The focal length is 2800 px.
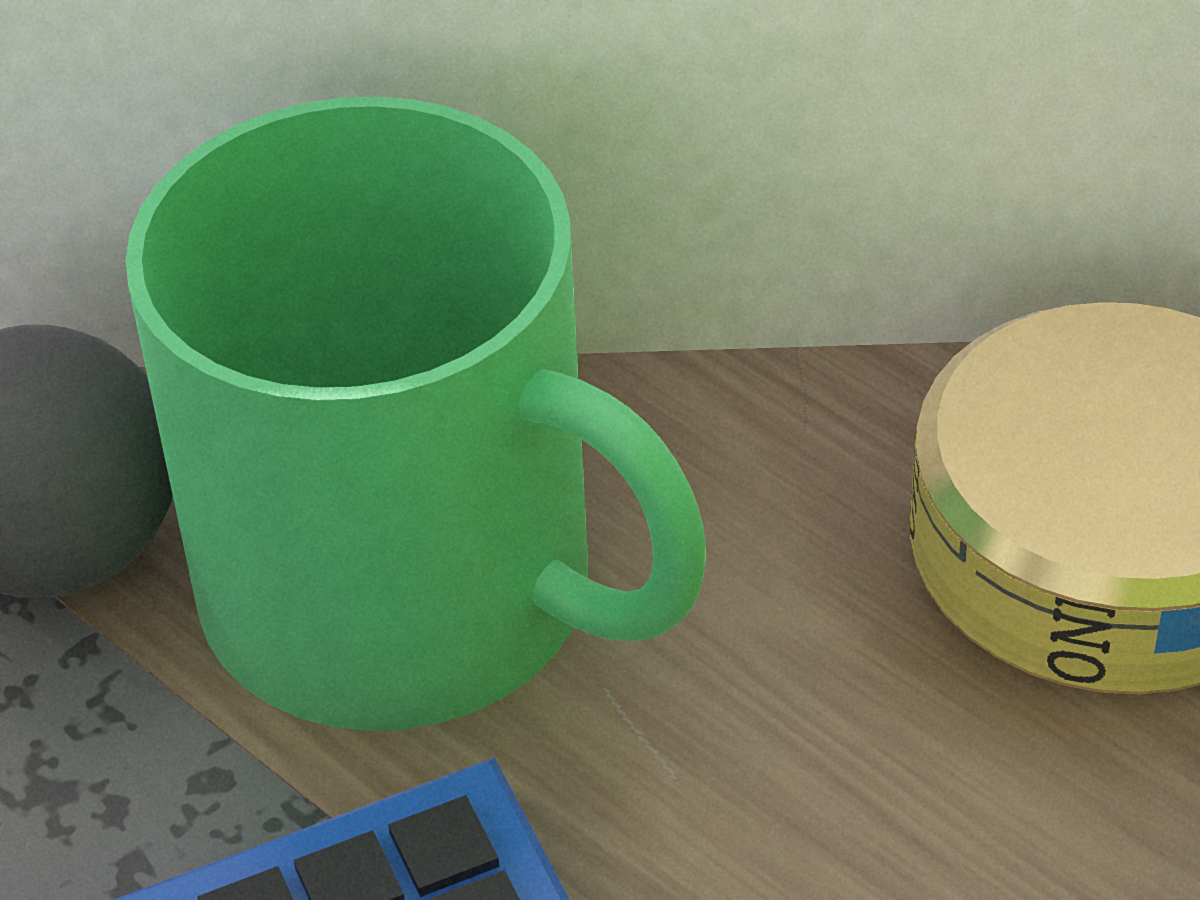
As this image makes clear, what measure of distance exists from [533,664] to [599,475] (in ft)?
0.187

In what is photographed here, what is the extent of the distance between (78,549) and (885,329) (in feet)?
0.622

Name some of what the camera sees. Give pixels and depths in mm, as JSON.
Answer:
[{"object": "mug", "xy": [404, 484], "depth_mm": 514}]

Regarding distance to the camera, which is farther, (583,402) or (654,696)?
(654,696)

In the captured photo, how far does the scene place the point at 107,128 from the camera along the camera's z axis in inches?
23.12

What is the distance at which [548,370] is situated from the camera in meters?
0.518

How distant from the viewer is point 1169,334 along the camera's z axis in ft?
1.924

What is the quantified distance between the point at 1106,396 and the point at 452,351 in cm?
13.7

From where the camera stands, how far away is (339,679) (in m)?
0.555

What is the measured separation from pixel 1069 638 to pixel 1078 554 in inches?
0.71

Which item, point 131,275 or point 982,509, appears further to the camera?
point 982,509

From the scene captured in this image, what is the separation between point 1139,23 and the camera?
1.870 ft

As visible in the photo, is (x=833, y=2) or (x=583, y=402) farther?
(x=833, y=2)

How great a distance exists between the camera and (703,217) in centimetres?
60.7

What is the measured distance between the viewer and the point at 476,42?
22.50 inches

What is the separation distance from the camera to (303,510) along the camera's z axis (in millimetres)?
518

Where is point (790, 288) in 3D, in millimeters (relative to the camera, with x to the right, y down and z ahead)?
(42, -36, 623)

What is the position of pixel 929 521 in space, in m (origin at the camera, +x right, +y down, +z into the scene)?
(0.067, 0.014, 0.567)
